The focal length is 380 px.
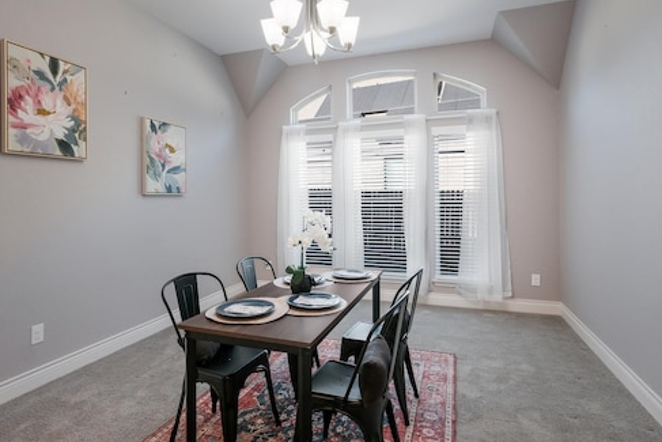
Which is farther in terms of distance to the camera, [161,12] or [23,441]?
[161,12]

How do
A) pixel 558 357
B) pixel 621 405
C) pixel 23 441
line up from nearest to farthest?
pixel 23 441 < pixel 621 405 < pixel 558 357

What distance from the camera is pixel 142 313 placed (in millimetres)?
3486

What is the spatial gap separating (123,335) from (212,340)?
2.10 meters

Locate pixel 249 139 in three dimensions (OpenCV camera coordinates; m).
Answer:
(-1.11, -1.11, 5.10)

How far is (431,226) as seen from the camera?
4495mm

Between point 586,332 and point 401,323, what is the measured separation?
8.21ft

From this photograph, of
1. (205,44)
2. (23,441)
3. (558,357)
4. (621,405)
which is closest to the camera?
(23,441)

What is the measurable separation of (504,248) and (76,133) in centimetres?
417

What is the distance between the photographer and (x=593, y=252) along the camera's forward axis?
3183 millimetres

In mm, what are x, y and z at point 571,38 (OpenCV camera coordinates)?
(2227, -1698, 3529)

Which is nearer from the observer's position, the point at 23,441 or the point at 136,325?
the point at 23,441

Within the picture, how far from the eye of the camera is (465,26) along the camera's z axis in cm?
382

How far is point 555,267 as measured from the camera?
415cm

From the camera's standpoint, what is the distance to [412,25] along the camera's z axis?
3.76m

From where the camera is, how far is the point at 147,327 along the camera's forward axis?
3529 millimetres

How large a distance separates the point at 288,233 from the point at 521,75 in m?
3.21

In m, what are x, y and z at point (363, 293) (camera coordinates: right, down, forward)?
(0.19, 0.42, 2.32)

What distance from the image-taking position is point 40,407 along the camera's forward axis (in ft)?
7.69

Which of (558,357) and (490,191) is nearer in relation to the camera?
(558,357)

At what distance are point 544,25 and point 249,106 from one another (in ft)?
11.1

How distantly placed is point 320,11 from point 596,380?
3.00 metres

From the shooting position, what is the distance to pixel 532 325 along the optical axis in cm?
382
